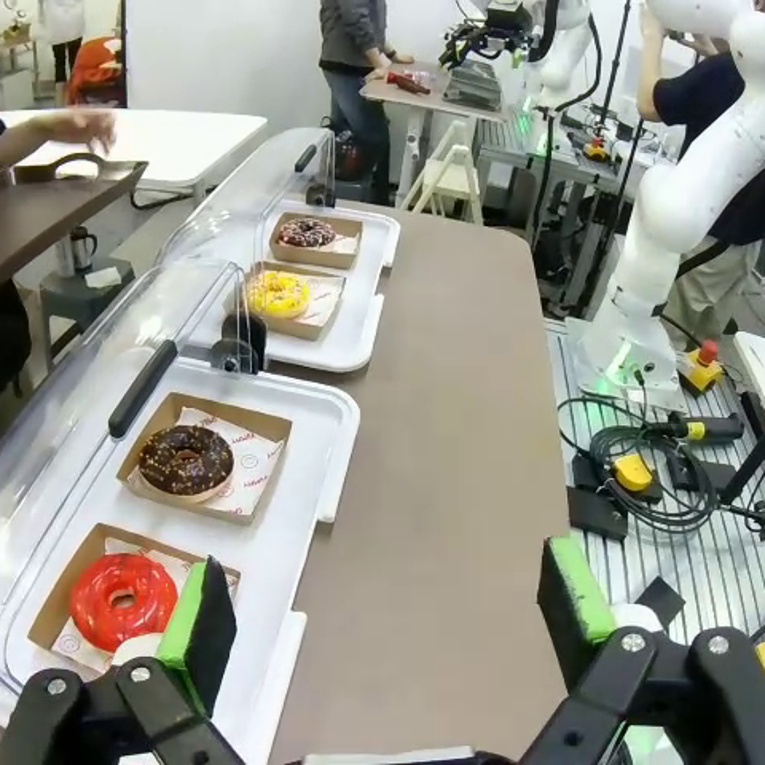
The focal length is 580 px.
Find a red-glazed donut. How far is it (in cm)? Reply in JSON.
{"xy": [123, 598], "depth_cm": 43.5}
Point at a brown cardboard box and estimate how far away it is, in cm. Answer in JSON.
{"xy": [268, 426], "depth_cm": 60.1}
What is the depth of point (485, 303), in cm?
87.2
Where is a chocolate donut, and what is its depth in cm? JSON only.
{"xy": [187, 461], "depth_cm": 53.4}
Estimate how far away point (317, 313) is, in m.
0.791
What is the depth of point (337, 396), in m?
0.645
